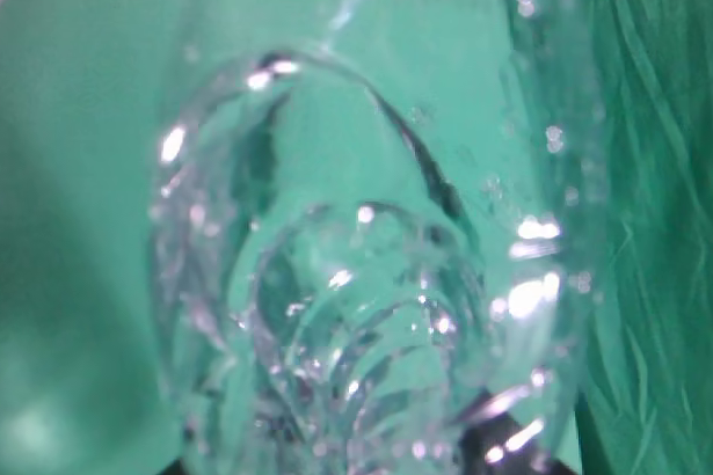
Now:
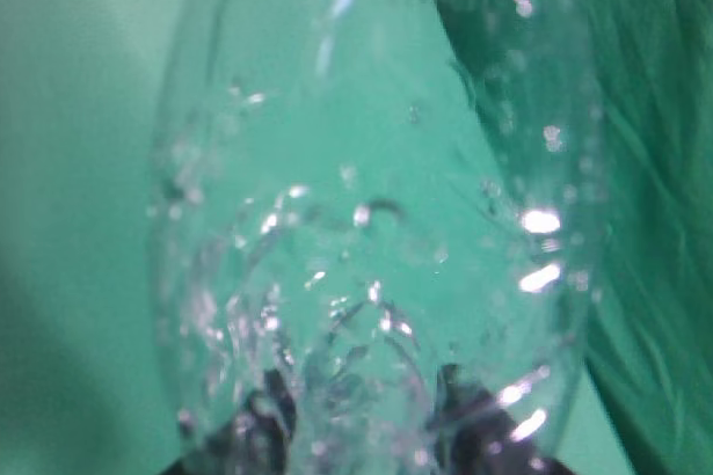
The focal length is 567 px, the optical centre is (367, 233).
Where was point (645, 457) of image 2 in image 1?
[603, 471]
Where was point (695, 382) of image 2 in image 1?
[674, 408]
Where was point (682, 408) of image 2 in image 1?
[654, 431]
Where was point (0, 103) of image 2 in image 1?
out of view
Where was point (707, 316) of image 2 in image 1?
[706, 343]
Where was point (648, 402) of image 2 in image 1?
[621, 418]
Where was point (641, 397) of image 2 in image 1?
[615, 411]
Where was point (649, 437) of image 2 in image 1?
[613, 453]
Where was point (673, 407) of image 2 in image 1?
[645, 427]
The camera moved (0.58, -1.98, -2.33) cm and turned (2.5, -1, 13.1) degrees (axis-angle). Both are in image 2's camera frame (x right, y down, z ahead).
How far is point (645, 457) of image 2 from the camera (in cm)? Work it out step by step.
In image 1: (603, 471)
Lens distortion: small
With the camera's turn undone = (603, 471) rotated by (-2.5, 1, -13.1) degrees = (671, 440)
Parallax in x = 671 - 645 = 26 px
Pixels from centre = 671 - 367 = 304 px
Depth = (focal length * move right - pixels from centre * move ahead) / parallax = (567 * 0.58 - 304 * (-2.33)) / 26 = (328.86 - (-708.32)) / 26 = 1037.18 / 26 = 39.9 cm
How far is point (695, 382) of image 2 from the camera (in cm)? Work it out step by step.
In image 1: (674, 408)
Lens distortion: small
With the camera's turn undone = (674, 408) rotated by (-2.5, 1, -13.1) degrees = (726, 360)
Parallax in x = 726 - 695 = 31 px
Pixels from centre = 726 - 367 = 359 px
Depth = (focal length * move right - pixels from centre * move ahead) / parallax = (567 * 0.58 - 359 * (-2.33)) / 31 = (328.86 - (-836.47)) / 31 = 1165.33 / 31 = 37.6 cm
